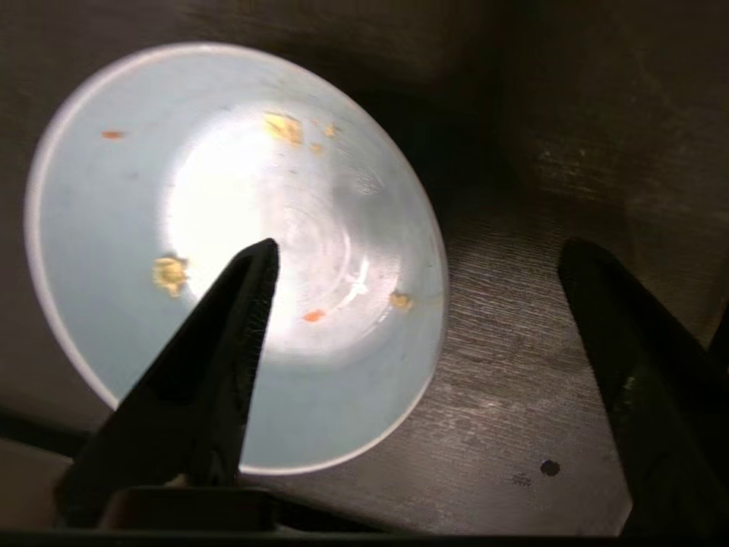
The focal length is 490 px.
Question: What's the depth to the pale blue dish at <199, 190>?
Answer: Around 17.7 cm.

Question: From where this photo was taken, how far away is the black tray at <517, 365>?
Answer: Around 17.2 cm.

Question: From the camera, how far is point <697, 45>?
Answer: Around 13.2 cm.

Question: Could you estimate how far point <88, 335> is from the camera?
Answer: Around 16.0 cm.

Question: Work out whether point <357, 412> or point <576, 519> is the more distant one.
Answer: Point <576, 519>.

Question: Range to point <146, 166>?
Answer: Around 16.4 cm.

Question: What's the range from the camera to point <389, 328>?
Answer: Around 16.8 cm.

